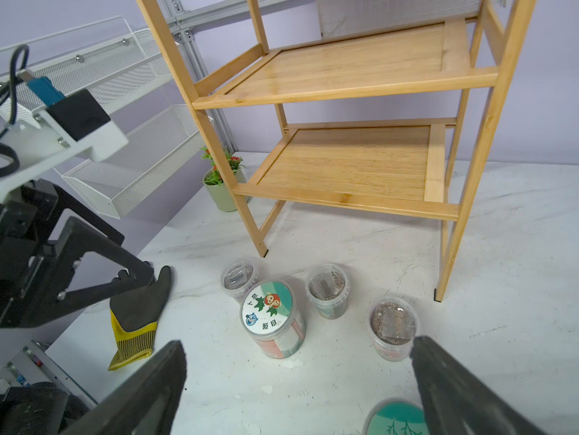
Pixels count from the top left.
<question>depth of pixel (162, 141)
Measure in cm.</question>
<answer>69.2 cm</answer>
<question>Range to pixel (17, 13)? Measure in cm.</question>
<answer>45.4 cm</answer>
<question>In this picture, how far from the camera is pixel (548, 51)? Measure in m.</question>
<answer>0.427 m</answer>
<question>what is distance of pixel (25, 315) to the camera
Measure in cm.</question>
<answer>15.4 cm</answer>
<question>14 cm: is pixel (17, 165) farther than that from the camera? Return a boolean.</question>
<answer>true</answer>
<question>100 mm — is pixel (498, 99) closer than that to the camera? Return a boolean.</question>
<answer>false</answer>
